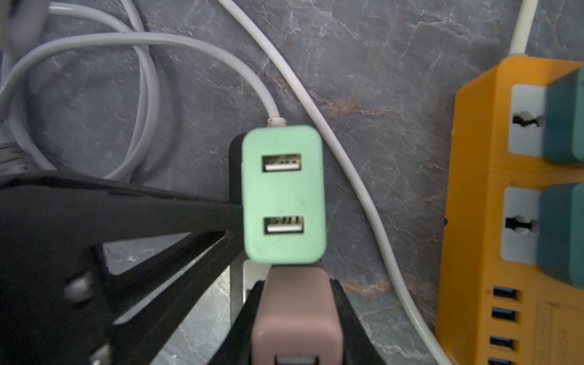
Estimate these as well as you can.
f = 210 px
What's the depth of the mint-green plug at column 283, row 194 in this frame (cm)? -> 6.3 centimetres.
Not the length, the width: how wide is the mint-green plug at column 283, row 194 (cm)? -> 2.6 centimetres.
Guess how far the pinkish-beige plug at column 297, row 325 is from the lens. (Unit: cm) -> 5.7 centimetres.
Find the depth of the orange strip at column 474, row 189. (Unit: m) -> 0.112 metres.
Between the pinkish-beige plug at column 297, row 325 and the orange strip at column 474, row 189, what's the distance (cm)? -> 11.7 centimetres.
